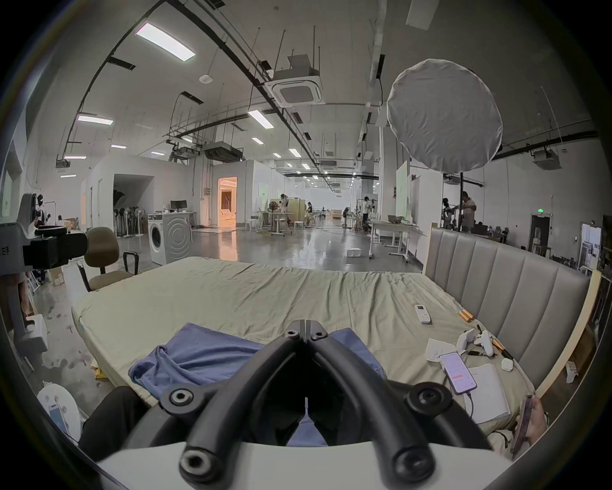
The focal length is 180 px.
Input: How far away from the viewer does the spot at 427,187 sit in meters? Number only.
Output: 2.75
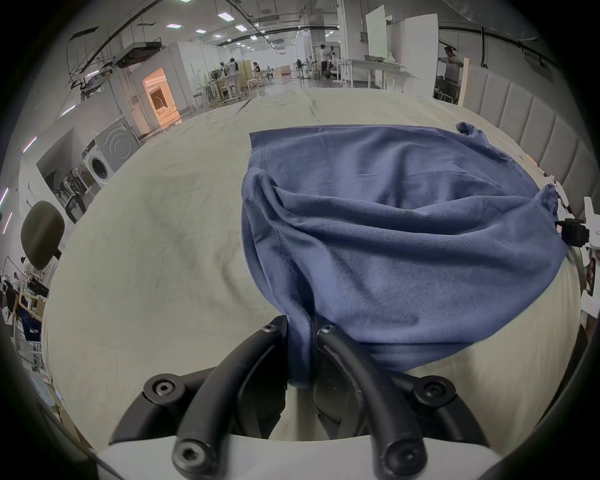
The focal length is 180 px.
Input: How far away from the viewer does the spot at 381,194 sit in meters? Number only.
Output: 0.13
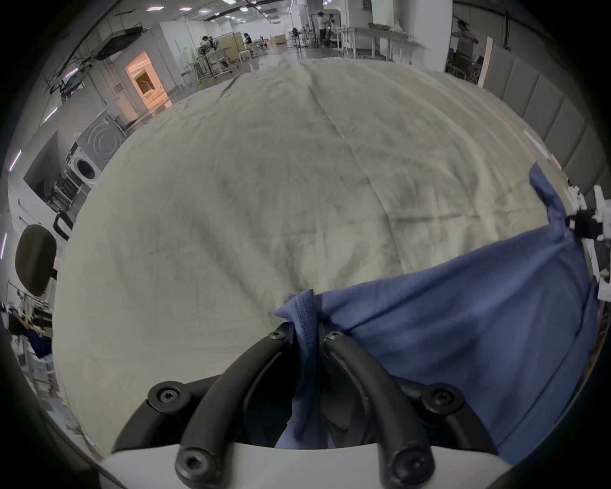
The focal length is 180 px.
Input: How far away from the viewer does the spot at 298,105 sit in meters? Number only.
Output: 0.21
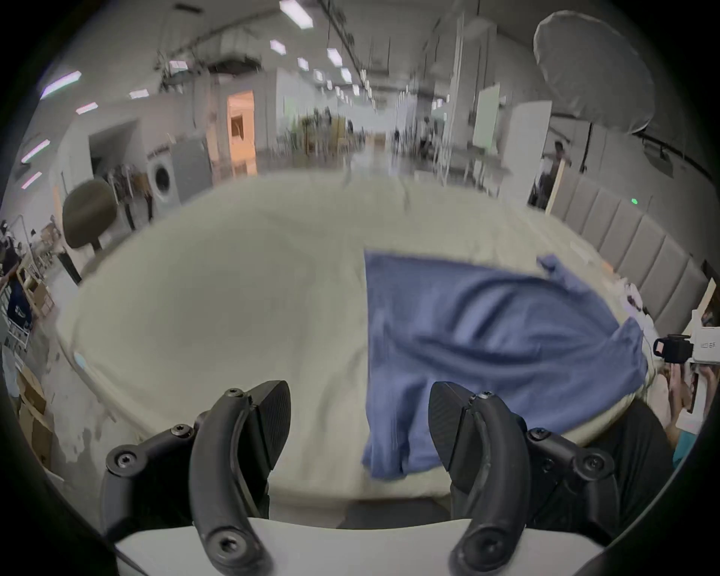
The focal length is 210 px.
Input: How far away from the viewer does the spot at 506,179 sit in meters? Number only.
Output: 2.65
